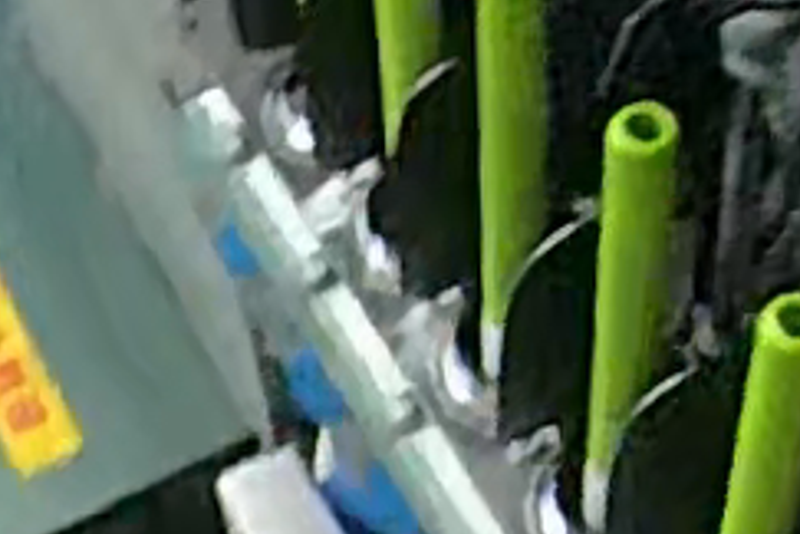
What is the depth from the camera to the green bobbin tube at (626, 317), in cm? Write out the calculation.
Edges: (626, 107), (602, 528)
True span across the line of sight ≈ 12.2 cm
Span in pixels = √((626 − 602)² + (528 − 107)²) = 422 px
Focal length ≈ 1880 px
Depth = focal length × true span / span in pixels = 1880 × 12.2 / 422 = 54.4 cm
